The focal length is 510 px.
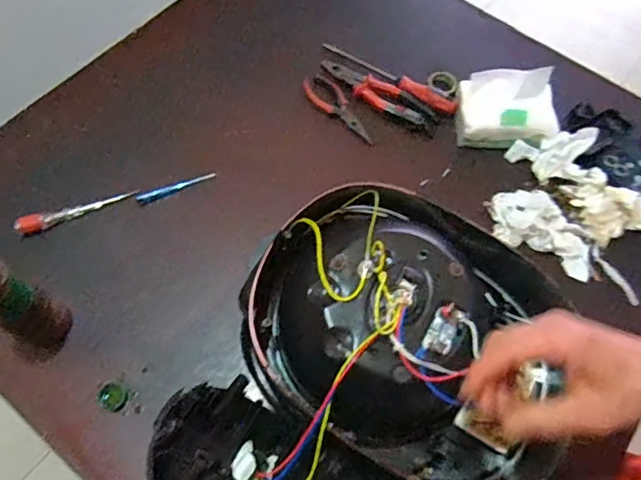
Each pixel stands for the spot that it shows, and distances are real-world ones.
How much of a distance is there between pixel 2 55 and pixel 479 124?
1.260 metres

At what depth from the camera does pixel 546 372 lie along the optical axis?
352 millimetres

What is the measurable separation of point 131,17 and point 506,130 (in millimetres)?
1237

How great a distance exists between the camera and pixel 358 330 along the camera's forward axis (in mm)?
472

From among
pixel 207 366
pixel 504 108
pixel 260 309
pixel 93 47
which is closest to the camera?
pixel 260 309

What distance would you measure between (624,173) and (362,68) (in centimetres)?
43.8

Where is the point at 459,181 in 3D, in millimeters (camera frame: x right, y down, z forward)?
(208, -88, 757)

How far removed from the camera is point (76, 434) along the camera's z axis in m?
0.604

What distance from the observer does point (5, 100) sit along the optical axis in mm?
1369

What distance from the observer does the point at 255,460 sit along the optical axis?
1.568 feet

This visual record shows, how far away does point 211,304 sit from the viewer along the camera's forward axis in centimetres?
69.3

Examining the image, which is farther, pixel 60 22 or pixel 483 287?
pixel 60 22

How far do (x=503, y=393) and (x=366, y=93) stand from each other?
0.559 metres

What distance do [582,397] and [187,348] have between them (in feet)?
1.567

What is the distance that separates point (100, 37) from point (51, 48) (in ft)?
0.454

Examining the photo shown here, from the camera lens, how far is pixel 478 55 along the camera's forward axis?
0.954 m

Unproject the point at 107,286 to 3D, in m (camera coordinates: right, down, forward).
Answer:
(-0.288, 0.063, 0.695)

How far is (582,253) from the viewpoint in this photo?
2.320 feet

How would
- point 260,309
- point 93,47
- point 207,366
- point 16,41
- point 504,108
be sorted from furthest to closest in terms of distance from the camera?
point 93,47
point 16,41
point 504,108
point 207,366
point 260,309

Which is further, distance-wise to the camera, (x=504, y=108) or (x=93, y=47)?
(x=93, y=47)

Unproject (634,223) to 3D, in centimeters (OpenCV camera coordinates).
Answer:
(45.4, -2.4, 72.6)

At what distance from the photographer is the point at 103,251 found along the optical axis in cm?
71.1

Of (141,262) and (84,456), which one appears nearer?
(84,456)
